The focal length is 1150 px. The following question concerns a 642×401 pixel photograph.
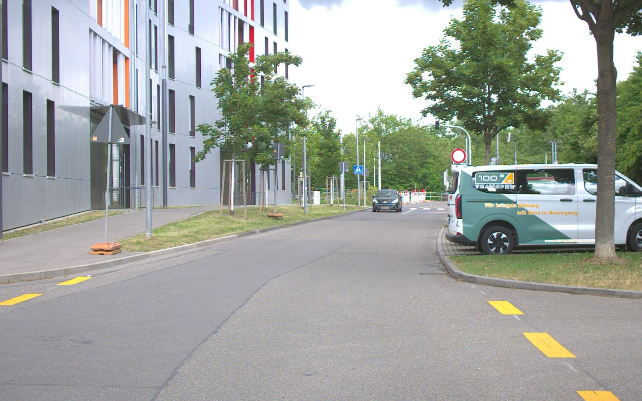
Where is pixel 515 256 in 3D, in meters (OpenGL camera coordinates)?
(4.04, -1.22, -23.56)

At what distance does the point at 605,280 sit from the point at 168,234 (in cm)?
1488

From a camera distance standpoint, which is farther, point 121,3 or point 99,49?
point 121,3

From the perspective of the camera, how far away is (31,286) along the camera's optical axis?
17.8 metres

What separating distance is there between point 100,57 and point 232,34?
1169 inches

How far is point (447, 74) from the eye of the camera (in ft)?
146

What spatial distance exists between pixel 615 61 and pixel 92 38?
2308cm

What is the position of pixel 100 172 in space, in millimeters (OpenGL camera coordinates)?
(-7478, 806, -39208)

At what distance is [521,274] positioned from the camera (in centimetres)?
1854

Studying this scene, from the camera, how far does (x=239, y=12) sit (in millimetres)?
70571

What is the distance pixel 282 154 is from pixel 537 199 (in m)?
27.8

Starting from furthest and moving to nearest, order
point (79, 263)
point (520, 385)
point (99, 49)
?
point (99, 49) > point (79, 263) > point (520, 385)

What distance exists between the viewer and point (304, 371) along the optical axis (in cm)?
938

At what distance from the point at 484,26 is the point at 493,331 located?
3502 centimetres

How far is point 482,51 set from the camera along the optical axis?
44727 mm

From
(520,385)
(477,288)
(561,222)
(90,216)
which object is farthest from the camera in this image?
(90,216)

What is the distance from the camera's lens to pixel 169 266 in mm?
21696

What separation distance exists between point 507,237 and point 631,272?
5.88 meters

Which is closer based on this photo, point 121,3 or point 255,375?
point 255,375

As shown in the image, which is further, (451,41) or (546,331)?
(451,41)

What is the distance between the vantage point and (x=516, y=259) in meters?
22.6

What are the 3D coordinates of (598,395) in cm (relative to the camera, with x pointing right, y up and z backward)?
(203, -144, -833)

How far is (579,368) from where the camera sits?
9436 mm
